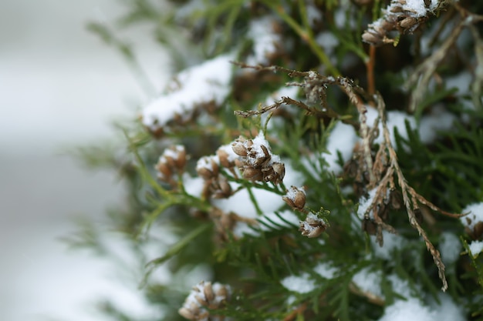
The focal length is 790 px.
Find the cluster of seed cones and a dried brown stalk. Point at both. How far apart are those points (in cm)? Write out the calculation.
Cluster of seed cones: pixel (258, 161), depth ≈ 31.3 cm
Dried brown stalk: pixel (366, 162), depth ≈ 34.8 cm
Gap across the image ≈ 4.8 cm
Depth gap = 34.8 − 31.3 = 3.5 cm
Straight-line distance = √(gap across the image² + depth gap²) = √(4.8² + 3.5²) = 5.9 cm
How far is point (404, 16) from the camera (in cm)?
32.2
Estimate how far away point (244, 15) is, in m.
0.48
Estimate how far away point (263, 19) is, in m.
0.47
